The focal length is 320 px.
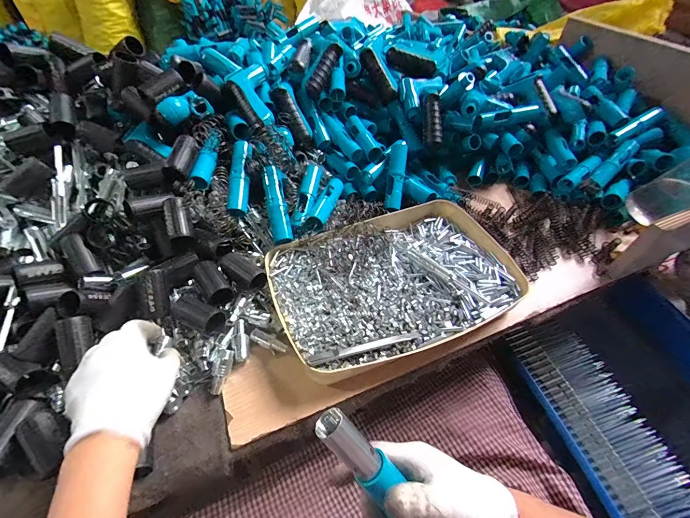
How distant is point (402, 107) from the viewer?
25.39 inches

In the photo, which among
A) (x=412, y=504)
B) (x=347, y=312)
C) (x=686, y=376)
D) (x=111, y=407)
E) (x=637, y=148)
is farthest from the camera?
(x=637, y=148)

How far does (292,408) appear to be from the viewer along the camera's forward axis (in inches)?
14.72

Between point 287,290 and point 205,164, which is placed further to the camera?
point 205,164

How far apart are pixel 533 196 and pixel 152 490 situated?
0.733 m

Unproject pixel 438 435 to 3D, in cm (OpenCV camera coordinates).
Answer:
(14.2, 26.8, 48.3)

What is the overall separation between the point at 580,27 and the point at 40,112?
3.793ft

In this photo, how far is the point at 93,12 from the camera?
2009mm

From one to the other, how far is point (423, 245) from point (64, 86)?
0.672 metres

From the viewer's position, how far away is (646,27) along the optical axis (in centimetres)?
81.0

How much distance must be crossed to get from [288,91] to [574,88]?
2.039 feet

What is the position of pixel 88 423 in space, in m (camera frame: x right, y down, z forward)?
(-0.220, 0.141, 0.273)

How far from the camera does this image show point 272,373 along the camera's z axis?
1.317 feet

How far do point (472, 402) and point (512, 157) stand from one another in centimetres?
48.5

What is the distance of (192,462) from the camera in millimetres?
344

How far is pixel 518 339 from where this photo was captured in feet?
2.163

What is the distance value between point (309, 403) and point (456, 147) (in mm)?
545

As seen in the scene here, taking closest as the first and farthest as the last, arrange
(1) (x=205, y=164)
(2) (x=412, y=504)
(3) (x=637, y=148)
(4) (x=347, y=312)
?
(2) (x=412, y=504) → (4) (x=347, y=312) → (1) (x=205, y=164) → (3) (x=637, y=148)

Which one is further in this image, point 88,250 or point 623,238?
point 623,238

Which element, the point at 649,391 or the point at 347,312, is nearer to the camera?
the point at 347,312

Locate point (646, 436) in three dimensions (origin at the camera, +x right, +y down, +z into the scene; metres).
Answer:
(0.519, 0.306, 0.549)

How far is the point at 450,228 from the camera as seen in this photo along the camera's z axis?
1.805ft

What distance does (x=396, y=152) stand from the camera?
585 millimetres
